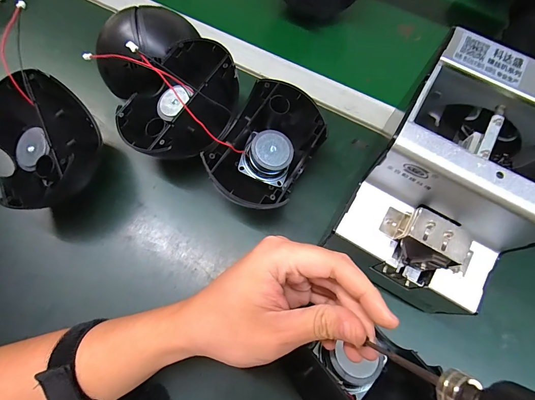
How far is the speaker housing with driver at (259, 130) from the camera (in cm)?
32.3
